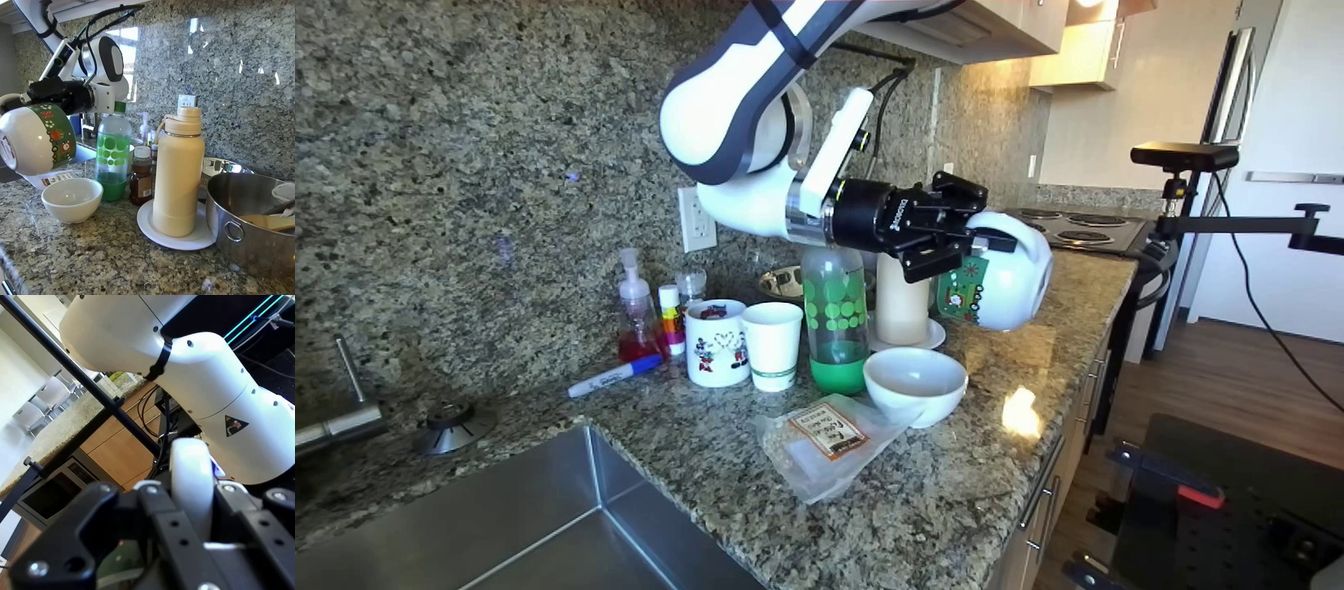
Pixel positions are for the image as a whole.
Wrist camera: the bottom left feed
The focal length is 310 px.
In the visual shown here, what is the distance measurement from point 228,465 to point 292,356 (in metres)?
0.405

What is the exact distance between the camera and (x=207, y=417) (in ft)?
1.558

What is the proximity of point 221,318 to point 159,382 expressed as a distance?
0.457 meters

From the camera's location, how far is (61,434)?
6.838 feet

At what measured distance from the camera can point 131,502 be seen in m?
0.116

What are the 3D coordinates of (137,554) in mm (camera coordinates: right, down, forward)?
(-4, 45, 122)

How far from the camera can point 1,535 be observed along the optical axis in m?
4.029

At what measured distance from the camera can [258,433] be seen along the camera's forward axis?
466 mm

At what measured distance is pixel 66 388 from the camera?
523.0cm

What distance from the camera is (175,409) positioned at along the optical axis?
0.961 metres

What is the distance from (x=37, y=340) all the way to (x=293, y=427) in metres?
0.565

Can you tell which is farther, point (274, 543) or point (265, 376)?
point (265, 376)

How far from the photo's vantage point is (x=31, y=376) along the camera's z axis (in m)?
6.531

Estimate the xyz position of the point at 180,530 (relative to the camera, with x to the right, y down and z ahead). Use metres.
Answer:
(0.010, 0.027, 0.095)

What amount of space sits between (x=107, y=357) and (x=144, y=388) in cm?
117.7

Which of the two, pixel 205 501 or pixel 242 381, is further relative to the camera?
pixel 242 381

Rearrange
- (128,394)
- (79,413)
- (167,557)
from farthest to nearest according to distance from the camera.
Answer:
(79,413), (128,394), (167,557)

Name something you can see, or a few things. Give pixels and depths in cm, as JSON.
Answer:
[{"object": "white handle", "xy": [191, 471], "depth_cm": 13.1}]
